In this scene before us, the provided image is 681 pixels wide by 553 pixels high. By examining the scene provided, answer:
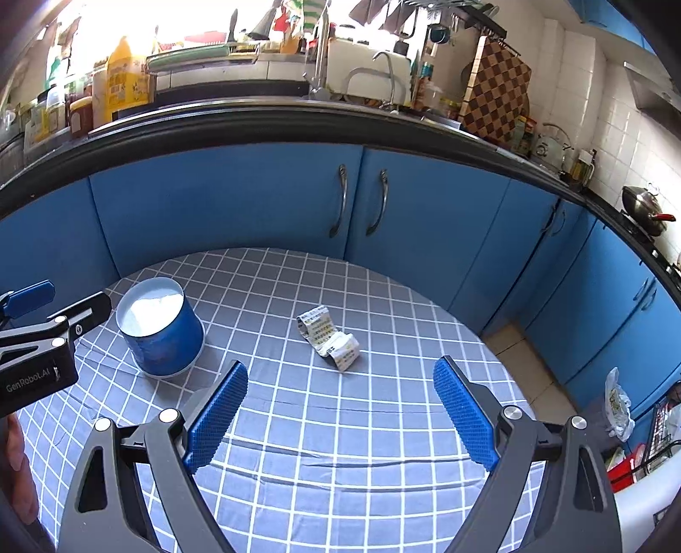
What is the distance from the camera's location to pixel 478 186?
0.45m

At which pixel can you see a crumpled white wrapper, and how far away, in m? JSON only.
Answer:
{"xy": [330, 336], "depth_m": 0.250}

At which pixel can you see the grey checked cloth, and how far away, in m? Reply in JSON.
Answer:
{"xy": [340, 426], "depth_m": 0.186}

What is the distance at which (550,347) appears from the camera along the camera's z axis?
96.5cm

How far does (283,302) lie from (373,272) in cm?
12.6

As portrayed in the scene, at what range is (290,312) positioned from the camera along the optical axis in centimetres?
27.1

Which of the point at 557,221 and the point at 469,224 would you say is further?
the point at 557,221

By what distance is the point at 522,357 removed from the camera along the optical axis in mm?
1040

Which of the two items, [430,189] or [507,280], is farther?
[507,280]

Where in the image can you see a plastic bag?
(618, 405)

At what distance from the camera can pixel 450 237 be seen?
1.707 ft

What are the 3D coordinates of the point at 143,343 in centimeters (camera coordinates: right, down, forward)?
(-15.7, 5.1, 16.0)

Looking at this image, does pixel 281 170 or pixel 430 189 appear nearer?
pixel 281 170

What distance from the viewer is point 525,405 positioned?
20.8cm

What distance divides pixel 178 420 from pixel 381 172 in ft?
1.24

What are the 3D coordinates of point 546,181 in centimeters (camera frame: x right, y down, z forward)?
(57.8, -27.5, 53.2)

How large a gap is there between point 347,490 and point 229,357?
0.15 meters

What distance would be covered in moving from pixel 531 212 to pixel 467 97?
0.49 metres

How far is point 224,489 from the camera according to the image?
12.8cm

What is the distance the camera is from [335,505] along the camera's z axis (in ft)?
0.44
